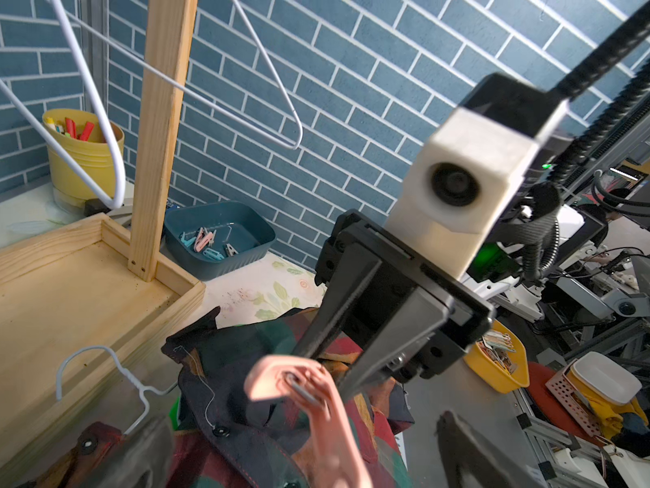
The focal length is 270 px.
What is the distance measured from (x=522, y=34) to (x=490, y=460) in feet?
2.24

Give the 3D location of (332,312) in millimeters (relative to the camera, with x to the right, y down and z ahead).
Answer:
(3, 34, 142)

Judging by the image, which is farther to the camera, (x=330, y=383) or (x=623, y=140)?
(x=623, y=140)

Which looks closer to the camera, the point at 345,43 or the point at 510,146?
the point at 510,146

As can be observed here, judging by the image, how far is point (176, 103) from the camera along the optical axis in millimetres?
327

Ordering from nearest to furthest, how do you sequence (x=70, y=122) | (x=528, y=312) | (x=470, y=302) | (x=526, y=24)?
(x=470, y=302)
(x=70, y=122)
(x=526, y=24)
(x=528, y=312)

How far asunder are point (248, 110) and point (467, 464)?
67.3 centimetres

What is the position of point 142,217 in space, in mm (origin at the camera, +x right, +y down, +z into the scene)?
(-286, -37, 406)

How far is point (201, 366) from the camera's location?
259mm

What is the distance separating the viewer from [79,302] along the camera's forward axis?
38.7 cm

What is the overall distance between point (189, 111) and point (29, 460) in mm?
624

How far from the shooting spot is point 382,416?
30.7 centimetres

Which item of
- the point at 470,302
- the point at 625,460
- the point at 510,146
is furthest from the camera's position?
the point at 625,460

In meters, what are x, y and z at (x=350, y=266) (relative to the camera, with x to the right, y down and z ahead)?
(0.014, 0.013, 0.157)

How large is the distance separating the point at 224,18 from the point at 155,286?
19.54 inches

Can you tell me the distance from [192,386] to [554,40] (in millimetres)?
757

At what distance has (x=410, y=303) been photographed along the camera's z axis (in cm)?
14.4

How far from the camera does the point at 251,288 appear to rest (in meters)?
0.59

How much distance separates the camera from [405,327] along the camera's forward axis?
138 millimetres

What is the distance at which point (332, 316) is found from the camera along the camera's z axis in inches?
5.53

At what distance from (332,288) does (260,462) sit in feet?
0.47

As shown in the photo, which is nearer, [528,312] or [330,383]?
[330,383]

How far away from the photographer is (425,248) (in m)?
0.17
